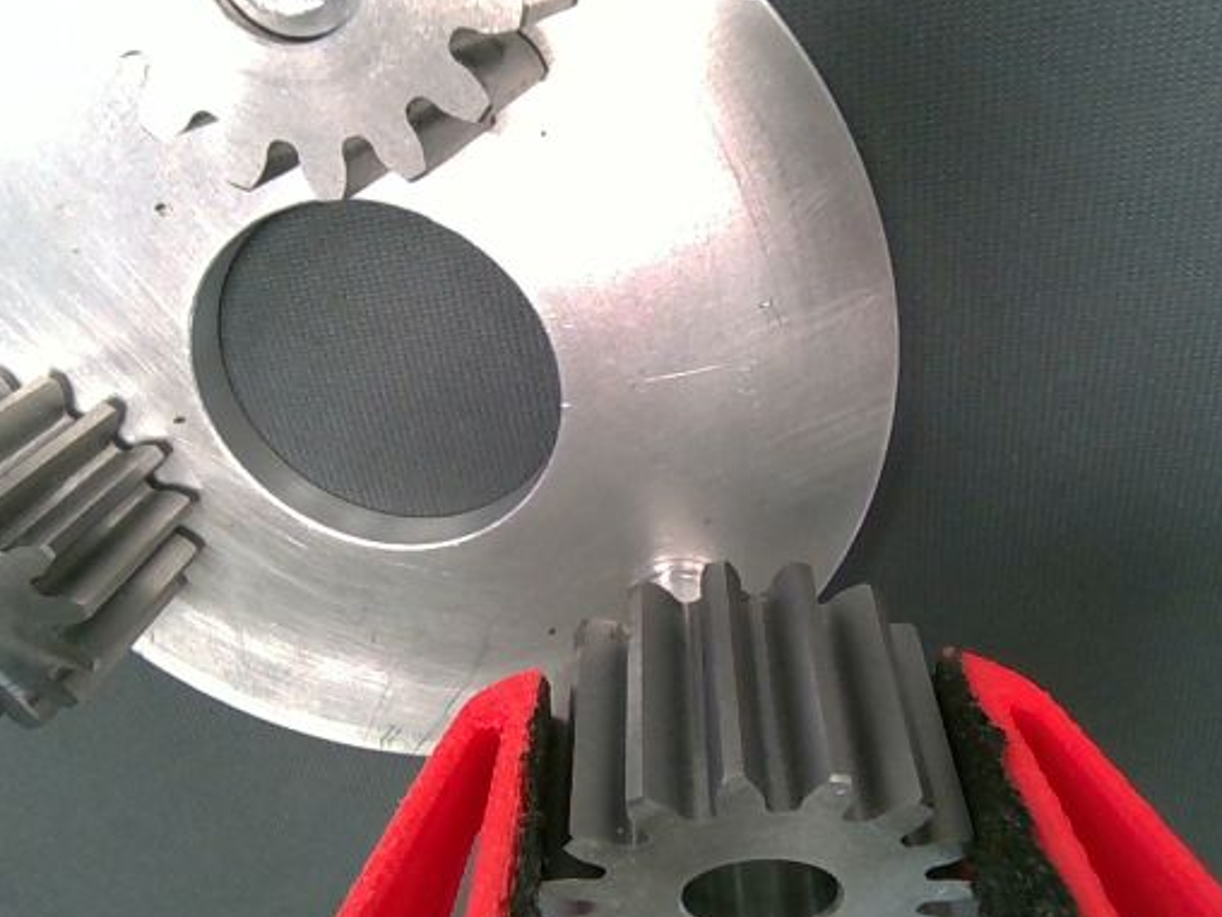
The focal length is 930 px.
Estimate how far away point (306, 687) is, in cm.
14.5
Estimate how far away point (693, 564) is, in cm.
13.0
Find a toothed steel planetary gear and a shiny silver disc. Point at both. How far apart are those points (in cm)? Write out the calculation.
Toothed steel planetary gear: at (37, 547), depth ≈ 10.4 cm
Shiny silver disc: at (672, 198), depth ≈ 10.6 cm
Offset in the image plane ≈ 8.2 cm
Depth offset = 10.6 − 10.4 = 0.2 cm
Straight-line distance = √(offset in the image plane² + depth offset²) = √(8.2² + 0.2²) = 8.2 cm
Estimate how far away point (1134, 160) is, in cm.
10.6
